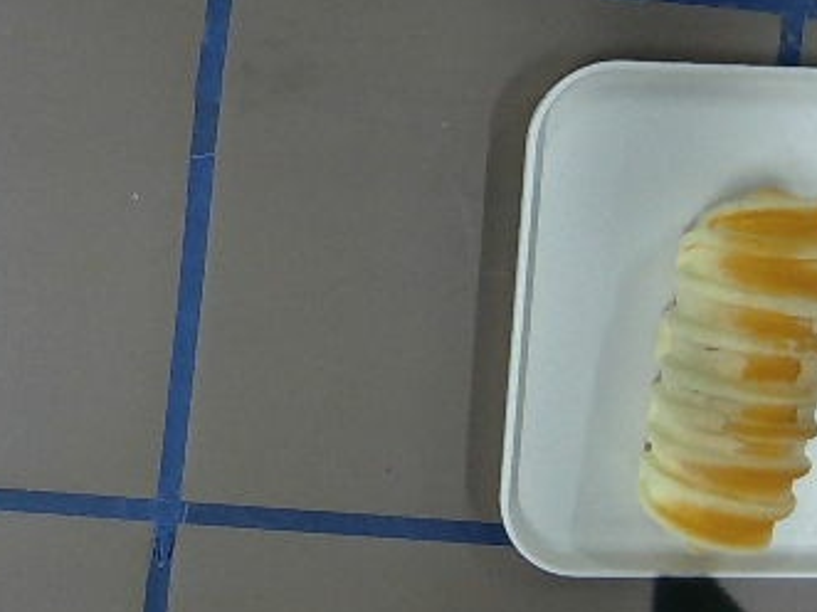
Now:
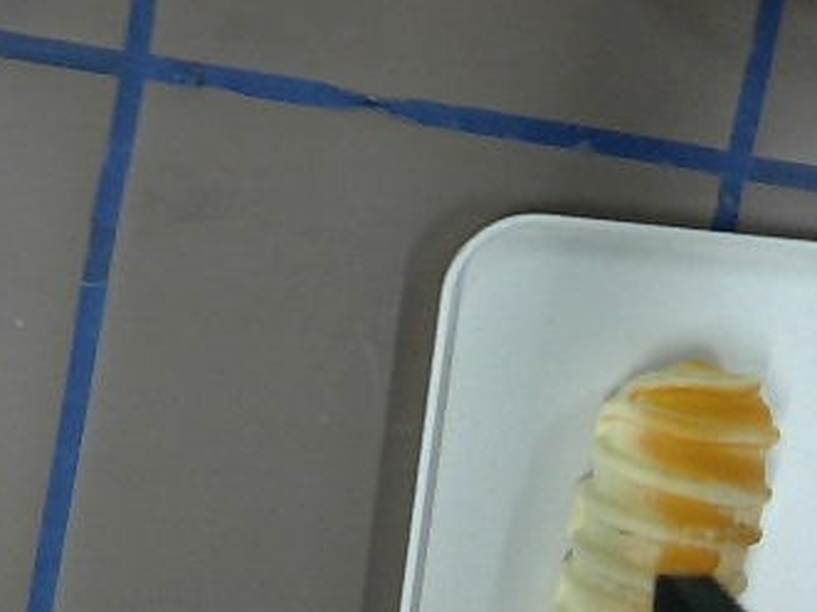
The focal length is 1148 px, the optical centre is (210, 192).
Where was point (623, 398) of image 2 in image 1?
[702, 227]
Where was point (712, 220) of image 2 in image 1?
[776, 57]
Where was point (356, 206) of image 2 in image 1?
[441, 65]
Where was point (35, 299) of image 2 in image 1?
[148, 174]
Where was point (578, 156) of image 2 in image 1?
[648, 4]
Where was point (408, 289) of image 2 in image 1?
[494, 141]
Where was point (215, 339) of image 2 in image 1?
[317, 199]
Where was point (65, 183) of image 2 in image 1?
[168, 63]
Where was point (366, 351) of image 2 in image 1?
[458, 201]
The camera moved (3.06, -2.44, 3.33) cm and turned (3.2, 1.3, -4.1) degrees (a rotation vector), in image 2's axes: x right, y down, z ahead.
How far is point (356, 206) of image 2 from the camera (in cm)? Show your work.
Match in image 1: (441, 65)
Lens distortion: small
Corrected for the turn = (441, 65) rotated by (-3.2, -1.3, 4.1) degrees = (419, 146)
Parallax in x = 419 − 356 = 63 px
Pixels from centre = 419 − 210 = 209 px
Depth = (focal length × move right − pixels from centre × move ahead) ÷ parallax = (1148 × 3.06 − 209 × 3.33) ÷ 63 = (3512.88 − 695.97) ÷ 63 = 2816.91 ÷ 63 = 44.7 cm
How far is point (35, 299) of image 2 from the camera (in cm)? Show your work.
Match in image 1: (148, 174)
Lens distortion: small
Corrected for the turn = (148, 174) rotated by (-3.2, -1.3, 4.1) degrees = (121, 233)
Parallax in x = 121 − 35 = 86 px
Pixels from centre = 121 − 210 = -89 px
Depth = (focal length × move right − pixels from centre × move ahead) ÷ parallax = (1148 × 3.06 − (-89) × 3.33) ÷ 86 = (3512.88 − (-296.37)) ÷ 86 = 3809.25 ÷ 86 = 44.3 cm
